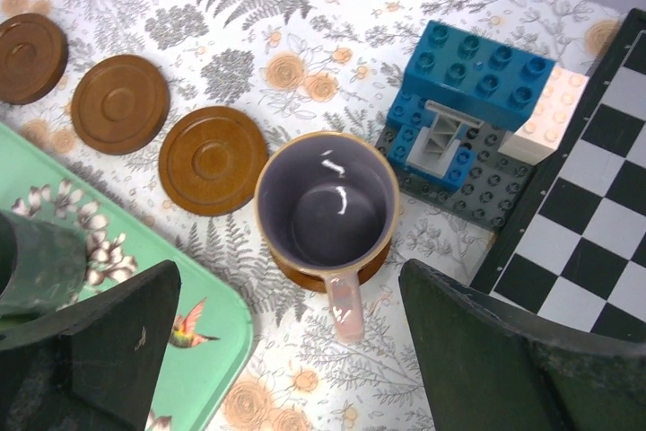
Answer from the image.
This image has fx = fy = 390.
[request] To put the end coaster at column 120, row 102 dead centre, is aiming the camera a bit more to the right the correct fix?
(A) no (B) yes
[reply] (A)
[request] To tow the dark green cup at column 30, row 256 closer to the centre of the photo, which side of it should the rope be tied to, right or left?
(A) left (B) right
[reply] (B)
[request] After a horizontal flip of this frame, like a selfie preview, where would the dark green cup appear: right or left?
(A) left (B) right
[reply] (B)
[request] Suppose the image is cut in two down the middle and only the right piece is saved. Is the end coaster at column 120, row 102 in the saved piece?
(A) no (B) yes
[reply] (A)
